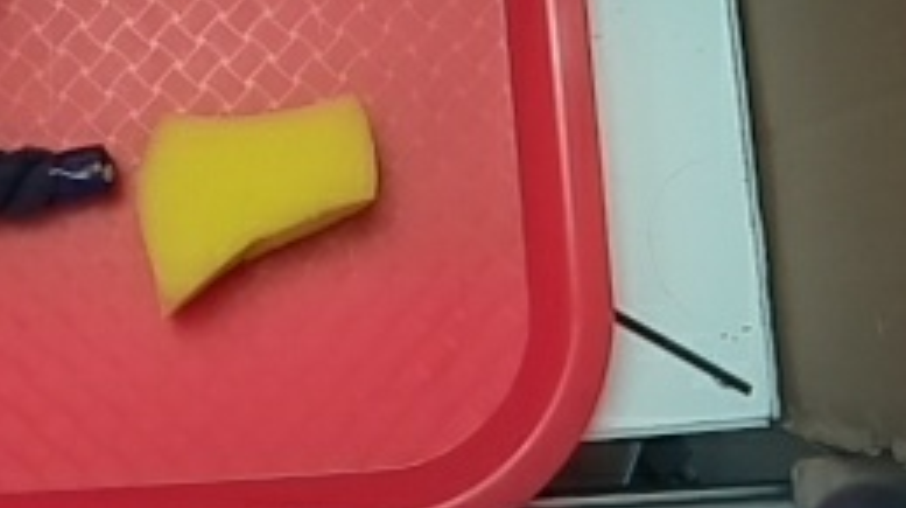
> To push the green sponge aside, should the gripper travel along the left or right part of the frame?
left
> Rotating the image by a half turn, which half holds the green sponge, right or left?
right
